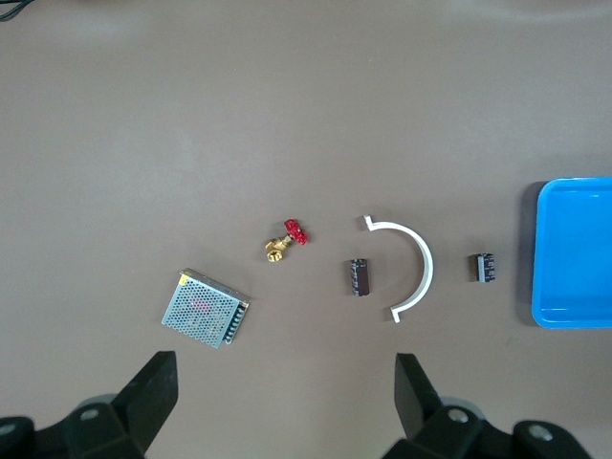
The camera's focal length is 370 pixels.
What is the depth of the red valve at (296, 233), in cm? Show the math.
Actual size: about 5.0 cm
Endpoints: (287, 220), (304, 244)
Apparent size = sqrt((304 - 287)^2 + (244 - 220)^2) = 29 px
Depth = focal length * actual size / apparent size = 370 * 5.0 / 29 = 63.8 cm
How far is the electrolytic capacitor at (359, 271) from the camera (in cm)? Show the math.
Actual size: about 6.5 cm
Endpoints: (358, 258), (361, 295)
Apparent size = sqrt((361 - 358)^2 + (295 - 258)^2) = 37 px
Depth = focal length * actual size / apparent size = 370 * 6.5 / 37 = 65.0 cm
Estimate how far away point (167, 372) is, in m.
0.143
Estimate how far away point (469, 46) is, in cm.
62.5
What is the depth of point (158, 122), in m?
0.642
